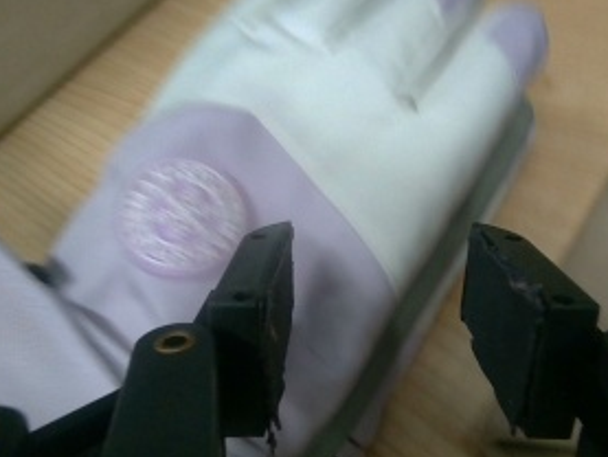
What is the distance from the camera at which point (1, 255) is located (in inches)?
3.98

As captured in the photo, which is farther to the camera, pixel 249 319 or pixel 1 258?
pixel 1 258

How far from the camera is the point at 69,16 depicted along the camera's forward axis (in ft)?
0.890

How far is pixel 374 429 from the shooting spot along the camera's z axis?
14.3 centimetres

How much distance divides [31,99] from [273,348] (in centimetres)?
26.2

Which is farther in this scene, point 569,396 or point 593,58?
point 593,58

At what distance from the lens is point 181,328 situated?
7.3 cm

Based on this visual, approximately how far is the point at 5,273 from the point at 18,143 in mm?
198

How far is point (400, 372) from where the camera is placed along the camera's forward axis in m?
0.151

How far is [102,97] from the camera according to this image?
270mm

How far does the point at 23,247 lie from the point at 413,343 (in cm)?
18.0

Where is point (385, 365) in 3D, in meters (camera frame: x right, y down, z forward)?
(0.026, 0.043, 0.147)

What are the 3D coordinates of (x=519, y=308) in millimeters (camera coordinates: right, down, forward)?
(35, 13, 75)

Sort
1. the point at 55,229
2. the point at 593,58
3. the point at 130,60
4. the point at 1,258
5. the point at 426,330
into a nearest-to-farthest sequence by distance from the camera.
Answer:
the point at 1,258 < the point at 426,330 < the point at 593,58 < the point at 55,229 < the point at 130,60

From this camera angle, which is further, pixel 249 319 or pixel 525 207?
pixel 525 207

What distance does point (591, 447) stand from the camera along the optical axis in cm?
6.4

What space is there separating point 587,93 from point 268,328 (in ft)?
0.605

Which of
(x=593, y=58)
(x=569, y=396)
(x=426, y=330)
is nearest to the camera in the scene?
(x=569, y=396)

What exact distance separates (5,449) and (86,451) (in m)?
0.010

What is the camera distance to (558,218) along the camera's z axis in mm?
165

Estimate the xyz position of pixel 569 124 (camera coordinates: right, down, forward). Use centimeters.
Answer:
(10.7, -4.2, 18.6)

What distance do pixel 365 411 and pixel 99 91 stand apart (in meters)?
0.228

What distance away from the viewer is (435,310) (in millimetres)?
159
